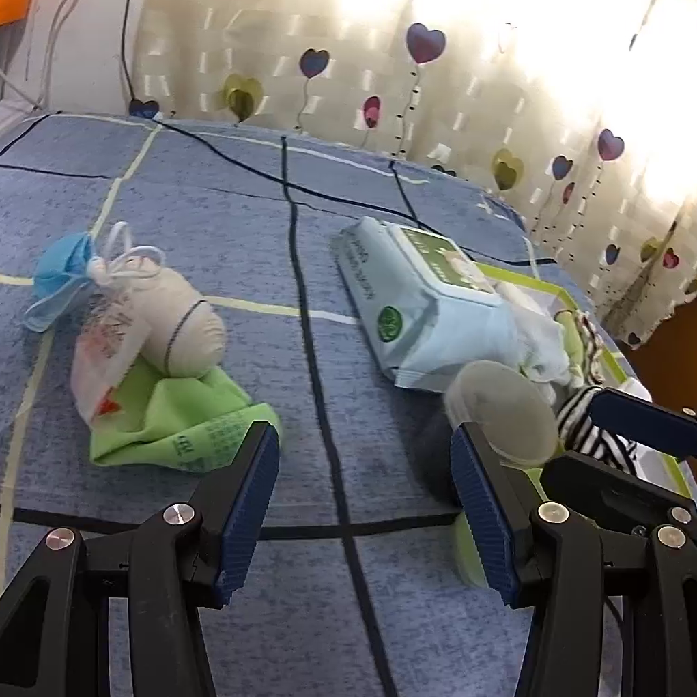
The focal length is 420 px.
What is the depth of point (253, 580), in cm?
15.8
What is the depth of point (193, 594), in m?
0.063
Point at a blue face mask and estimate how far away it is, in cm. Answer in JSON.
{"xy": [62, 282], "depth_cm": 17.4}
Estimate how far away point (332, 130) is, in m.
0.576
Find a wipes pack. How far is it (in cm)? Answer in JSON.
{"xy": [430, 313], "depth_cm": 25.7}
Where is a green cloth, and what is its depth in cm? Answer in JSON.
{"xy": [176, 423], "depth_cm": 18.2}
